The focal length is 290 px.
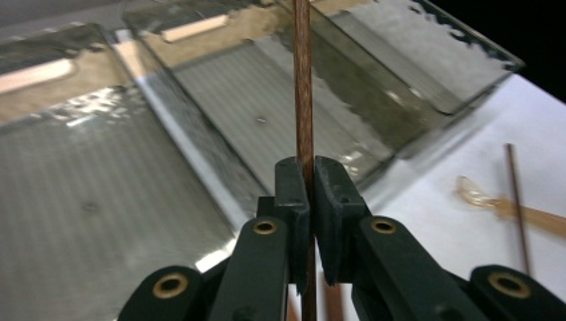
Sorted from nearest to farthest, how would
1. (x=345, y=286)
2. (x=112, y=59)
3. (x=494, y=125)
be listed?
(x=345, y=286)
(x=112, y=59)
(x=494, y=125)

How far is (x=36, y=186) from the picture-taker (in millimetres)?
245

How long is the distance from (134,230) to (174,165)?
0.224 ft

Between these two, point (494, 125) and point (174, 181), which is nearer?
point (174, 181)

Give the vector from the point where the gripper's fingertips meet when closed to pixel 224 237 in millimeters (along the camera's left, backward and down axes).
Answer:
(59, -132, 59)

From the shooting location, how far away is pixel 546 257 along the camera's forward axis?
0.908 feet

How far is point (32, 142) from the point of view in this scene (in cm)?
26.8

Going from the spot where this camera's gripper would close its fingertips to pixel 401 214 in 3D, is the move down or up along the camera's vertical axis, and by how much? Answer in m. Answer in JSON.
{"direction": "down", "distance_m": 0.046}

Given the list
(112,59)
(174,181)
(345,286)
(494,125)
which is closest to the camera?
(345,286)

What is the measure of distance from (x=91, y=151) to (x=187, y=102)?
11.7cm

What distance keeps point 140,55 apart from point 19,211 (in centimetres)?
17.0

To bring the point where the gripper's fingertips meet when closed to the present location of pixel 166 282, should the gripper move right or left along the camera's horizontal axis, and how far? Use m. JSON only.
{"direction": "left", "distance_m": 0.034}

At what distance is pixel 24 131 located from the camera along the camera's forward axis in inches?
10.76

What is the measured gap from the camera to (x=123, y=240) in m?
0.23

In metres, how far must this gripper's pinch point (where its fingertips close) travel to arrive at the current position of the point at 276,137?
0.20

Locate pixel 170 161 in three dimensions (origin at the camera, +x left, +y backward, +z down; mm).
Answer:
(106, -276, 1)

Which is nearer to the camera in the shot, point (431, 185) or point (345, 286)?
point (345, 286)

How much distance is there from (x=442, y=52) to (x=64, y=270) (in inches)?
18.37

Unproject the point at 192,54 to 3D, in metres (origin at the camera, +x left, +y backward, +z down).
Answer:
(0.110, -0.356, -0.131)

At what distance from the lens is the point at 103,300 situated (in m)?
0.21

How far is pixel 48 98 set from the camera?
0.29 meters

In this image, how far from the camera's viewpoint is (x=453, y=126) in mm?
347

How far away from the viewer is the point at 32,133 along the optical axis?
27.3 centimetres

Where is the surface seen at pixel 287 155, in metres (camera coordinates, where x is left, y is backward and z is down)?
(-0.006, -0.299, -0.004)

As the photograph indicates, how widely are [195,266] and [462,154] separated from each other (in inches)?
12.30

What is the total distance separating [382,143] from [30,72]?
13.55 inches

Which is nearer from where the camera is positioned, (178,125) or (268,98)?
(178,125)
